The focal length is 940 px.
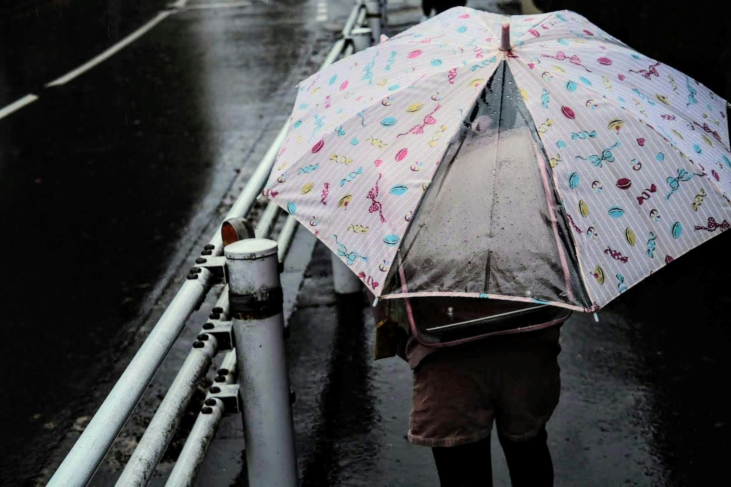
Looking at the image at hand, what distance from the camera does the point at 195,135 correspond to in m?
9.71

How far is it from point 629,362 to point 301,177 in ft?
8.98

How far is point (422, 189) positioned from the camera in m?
2.56

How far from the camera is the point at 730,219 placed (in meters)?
2.66

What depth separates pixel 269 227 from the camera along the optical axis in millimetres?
4590

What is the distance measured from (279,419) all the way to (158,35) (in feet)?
42.4

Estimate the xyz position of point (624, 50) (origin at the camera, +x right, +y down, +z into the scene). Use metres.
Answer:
(0.83, -0.62, 3.04)

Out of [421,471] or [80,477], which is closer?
[80,477]

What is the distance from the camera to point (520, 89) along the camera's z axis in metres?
2.65

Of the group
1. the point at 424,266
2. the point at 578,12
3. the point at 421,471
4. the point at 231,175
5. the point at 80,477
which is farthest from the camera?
the point at 578,12

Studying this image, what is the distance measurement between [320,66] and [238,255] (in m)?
9.09

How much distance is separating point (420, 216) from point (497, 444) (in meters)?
1.98

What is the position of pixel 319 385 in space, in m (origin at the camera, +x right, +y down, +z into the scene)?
(-0.24, 0.72, 4.80)

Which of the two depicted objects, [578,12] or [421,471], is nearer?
[421,471]

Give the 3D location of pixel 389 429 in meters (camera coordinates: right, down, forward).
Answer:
(0.11, 0.86, 4.37)

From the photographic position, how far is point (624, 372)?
4812 mm

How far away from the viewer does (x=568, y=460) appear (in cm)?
409

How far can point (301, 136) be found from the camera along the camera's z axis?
2.97m

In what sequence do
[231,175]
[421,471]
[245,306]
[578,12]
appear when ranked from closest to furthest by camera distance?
[245,306] < [421,471] < [231,175] < [578,12]

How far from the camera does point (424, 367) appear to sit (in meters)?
2.75

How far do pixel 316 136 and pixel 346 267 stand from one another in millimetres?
2818

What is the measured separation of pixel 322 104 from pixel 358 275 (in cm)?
70

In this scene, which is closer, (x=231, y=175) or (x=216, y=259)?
(x=216, y=259)
